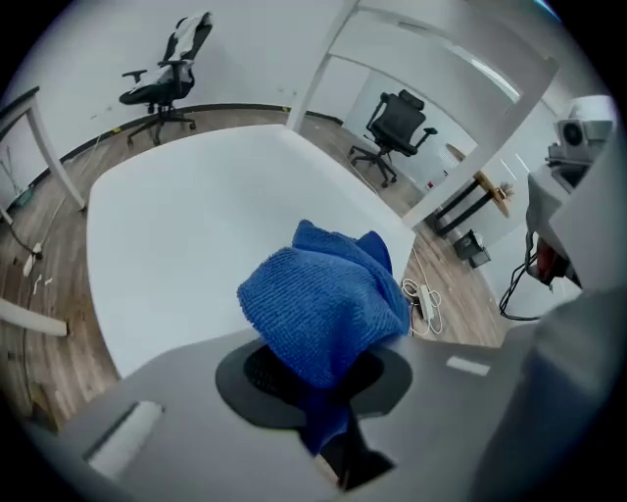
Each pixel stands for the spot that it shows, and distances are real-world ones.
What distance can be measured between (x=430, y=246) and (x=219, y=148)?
155.3 cm

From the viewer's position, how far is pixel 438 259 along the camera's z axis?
1.076 metres

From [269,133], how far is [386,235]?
29.4cm

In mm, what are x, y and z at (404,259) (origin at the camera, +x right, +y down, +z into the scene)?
(146, 18, 207)

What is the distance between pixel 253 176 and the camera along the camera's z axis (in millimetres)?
179

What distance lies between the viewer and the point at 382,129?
114.9 centimetres

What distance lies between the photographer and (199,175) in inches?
5.96

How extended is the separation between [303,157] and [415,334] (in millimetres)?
964

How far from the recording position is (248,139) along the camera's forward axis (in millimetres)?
220

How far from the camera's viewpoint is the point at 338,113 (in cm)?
228.1

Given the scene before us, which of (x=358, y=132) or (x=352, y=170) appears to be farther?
(x=358, y=132)

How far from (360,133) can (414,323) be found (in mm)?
3012

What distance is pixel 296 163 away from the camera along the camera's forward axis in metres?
0.224

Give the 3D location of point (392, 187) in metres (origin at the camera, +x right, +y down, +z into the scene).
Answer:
(0.932, -0.680, 1.487)

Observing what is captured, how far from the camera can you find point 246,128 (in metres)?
0.238

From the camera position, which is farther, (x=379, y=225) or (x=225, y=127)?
(x=225, y=127)

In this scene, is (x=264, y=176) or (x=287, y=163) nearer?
(x=264, y=176)

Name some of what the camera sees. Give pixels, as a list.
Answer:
- seat [186,226]
- blue cloth [328,300]
